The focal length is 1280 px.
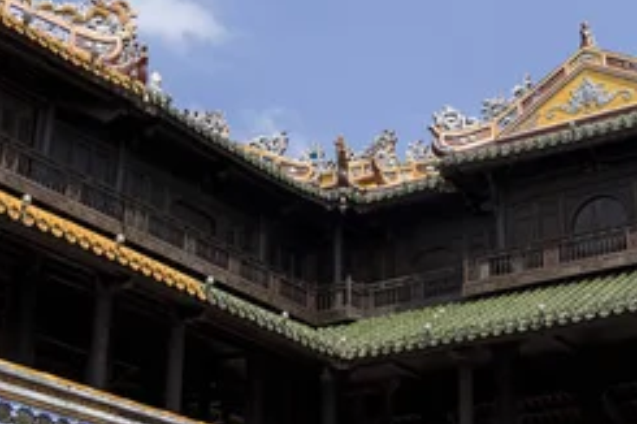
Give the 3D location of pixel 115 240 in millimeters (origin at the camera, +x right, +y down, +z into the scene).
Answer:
(-3290, 461, 20996)

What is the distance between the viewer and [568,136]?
79.9ft

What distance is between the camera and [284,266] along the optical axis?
90.4 ft

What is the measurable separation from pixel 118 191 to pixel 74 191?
1.28 metres

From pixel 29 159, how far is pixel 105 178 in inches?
90.9

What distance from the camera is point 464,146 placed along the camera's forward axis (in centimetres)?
2605

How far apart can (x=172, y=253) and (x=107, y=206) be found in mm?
1465

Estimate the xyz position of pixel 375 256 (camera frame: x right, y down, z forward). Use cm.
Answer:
(126, 97, 2800)

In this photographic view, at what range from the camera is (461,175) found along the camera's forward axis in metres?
25.9

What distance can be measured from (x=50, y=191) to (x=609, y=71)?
11.2 m

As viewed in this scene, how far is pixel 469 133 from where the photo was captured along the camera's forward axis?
85.8 feet

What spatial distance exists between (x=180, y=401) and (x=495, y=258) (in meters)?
6.83

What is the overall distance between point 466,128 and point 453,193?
1437 mm

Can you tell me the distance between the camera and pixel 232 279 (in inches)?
960

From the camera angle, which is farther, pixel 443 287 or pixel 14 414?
pixel 443 287

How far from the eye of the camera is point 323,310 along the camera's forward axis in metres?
26.8

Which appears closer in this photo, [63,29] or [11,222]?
[11,222]

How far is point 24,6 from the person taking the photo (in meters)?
22.2

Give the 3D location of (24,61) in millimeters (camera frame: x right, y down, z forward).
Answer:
(-4803, -2475, 21141)

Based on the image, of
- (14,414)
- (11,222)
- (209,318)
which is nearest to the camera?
(14,414)

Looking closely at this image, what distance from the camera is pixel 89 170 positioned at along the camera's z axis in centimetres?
2301

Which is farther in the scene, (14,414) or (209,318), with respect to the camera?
(209,318)

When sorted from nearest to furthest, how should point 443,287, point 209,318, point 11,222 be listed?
1. point 11,222
2. point 209,318
3. point 443,287
